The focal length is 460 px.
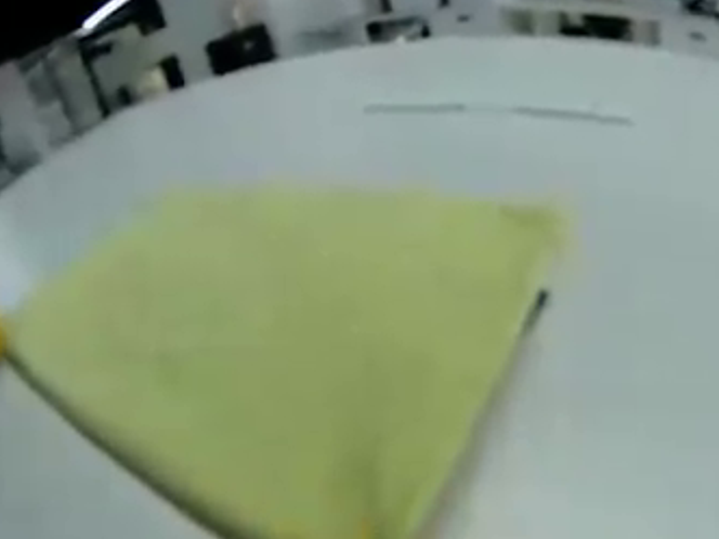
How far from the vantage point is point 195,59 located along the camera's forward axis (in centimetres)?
287.9

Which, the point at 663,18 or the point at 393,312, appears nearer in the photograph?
the point at 393,312

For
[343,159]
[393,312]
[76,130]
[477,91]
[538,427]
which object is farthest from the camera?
[76,130]

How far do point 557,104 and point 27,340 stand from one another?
0.527 meters

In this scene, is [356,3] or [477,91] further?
[356,3]

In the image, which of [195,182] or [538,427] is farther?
[195,182]

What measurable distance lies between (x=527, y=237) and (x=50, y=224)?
631 millimetres

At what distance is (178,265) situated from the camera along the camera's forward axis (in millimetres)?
291

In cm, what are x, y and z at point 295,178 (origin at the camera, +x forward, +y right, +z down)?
(39.1, -5.5, -8.0)

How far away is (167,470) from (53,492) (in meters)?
0.080

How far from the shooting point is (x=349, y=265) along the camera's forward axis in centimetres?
23.3

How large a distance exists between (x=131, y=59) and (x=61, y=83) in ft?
3.137

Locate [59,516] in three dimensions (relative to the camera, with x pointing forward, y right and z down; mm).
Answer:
(153, -140, 105)

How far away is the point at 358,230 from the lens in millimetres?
266

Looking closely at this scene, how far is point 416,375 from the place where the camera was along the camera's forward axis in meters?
0.162

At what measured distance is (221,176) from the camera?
0.453m

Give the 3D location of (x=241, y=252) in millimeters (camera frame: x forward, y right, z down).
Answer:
(283, -74, -12)

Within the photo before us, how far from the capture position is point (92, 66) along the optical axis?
15.865ft

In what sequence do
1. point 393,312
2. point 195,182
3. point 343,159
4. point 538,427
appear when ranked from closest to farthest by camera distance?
point 538,427 → point 393,312 → point 343,159 → point 195,182

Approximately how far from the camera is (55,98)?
4602mm

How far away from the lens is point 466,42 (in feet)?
2.969

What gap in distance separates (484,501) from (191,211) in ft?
1.092

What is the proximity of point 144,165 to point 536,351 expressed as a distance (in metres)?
0.633
